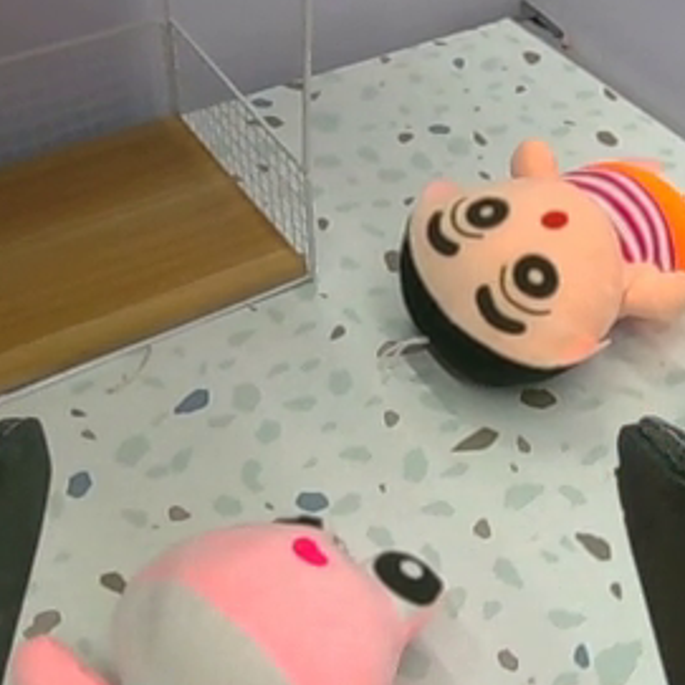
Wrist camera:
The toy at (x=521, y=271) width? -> 16.6 cm
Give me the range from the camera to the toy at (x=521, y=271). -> 47.6 cm
